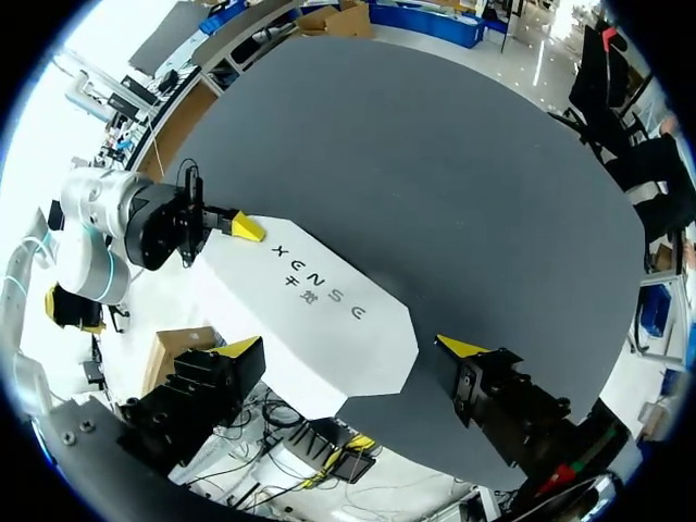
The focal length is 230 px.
[INFO] d(the point at x=289, y=387, the point at x=166, y=318) (cm): 193.8
[INFO] viewer distance to the point at x=400, y=396 (cm): 27.2
[INFO] depth separation the point at x=289, y=387 to the point at x=346, y=240 (cm): 16.9
[INFO] depth of the point at x=524, y=122 (cm): 27.9
[INFO] the point at x=400, y=396–the point at x=524, y=122 distance (cm): 52.2
[INFO] the point at x=343, y=410 / the point at x=337, y=296 distance (cm): 19.8
